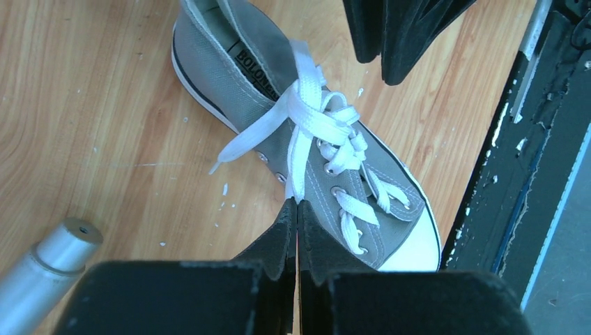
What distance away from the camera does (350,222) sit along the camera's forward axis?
0.180 meters

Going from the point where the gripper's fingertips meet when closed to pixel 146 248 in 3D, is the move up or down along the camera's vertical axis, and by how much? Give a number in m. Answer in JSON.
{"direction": "down", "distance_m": 0.036}

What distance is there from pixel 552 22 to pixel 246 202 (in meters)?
0.329

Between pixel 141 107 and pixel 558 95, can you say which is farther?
pixel 558 95

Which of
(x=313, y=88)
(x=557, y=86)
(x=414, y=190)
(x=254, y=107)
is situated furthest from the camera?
(x=557, y=86)

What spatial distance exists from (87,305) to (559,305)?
47.9 cm

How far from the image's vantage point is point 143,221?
0.200 metres

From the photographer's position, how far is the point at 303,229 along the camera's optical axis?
105 mm

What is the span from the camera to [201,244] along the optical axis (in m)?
0.214

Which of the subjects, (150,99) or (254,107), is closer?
(254,107)

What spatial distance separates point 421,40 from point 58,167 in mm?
212

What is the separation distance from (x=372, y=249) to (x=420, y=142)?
0.373 feet

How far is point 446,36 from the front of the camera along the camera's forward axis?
0.819 feet

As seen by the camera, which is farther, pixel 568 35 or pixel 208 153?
pixel 568 35

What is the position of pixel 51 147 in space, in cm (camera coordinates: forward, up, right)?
(17.8, 1.4, -14.9)

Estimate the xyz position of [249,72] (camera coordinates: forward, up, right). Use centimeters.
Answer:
(15.3, 5.0, -2.6)

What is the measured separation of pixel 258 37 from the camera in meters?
0.161

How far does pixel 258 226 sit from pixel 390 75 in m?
0.142

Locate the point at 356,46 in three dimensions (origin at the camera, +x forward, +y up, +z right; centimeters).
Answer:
(15.1, 6.2, 2.8)

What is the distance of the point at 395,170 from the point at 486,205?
0.143 m

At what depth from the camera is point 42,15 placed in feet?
0.547

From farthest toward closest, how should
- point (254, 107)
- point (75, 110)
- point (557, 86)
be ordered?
1. point (557, 86)
2. point (75, 110)
3. point (254, 107)

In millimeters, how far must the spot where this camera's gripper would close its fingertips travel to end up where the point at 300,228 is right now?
44

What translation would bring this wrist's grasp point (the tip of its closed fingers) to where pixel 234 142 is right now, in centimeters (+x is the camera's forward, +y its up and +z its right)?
(0.9, 3.2, -3.3)

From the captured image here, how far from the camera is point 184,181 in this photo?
0.669 feet

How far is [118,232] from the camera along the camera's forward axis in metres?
0.196

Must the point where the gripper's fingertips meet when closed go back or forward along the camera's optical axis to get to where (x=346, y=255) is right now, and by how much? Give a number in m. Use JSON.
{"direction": "back", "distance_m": 0.066}
